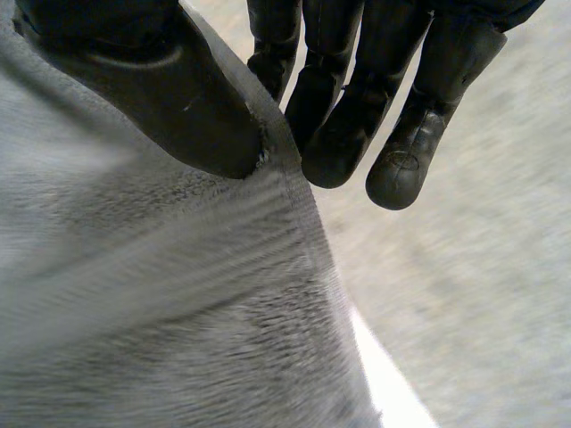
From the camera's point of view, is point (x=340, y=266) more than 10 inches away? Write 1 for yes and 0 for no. 1
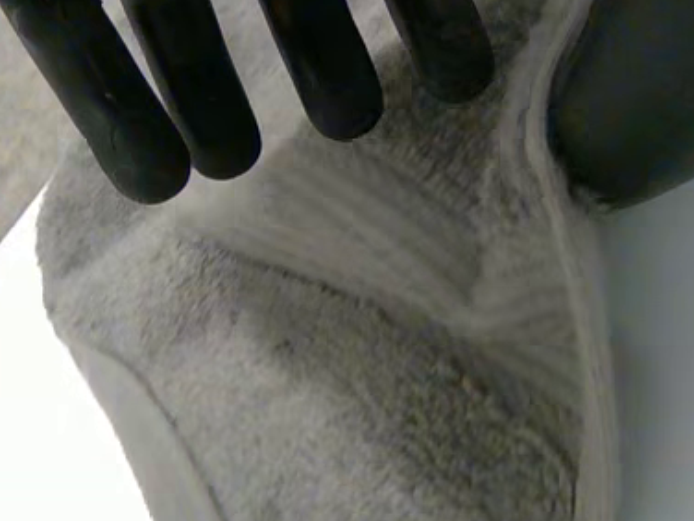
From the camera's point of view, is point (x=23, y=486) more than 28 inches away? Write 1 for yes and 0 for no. 0
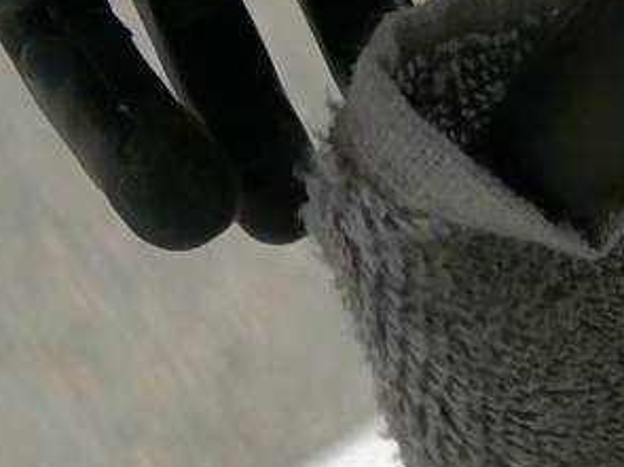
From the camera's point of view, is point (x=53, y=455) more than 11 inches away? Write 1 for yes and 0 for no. 1
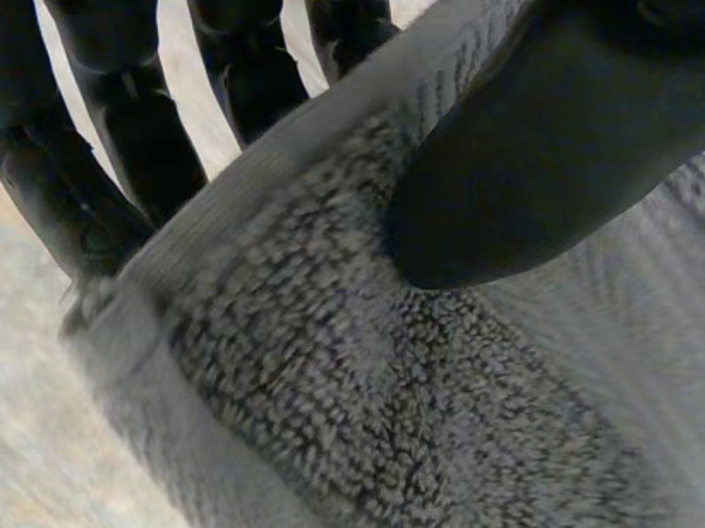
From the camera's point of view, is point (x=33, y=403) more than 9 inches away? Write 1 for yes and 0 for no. 1
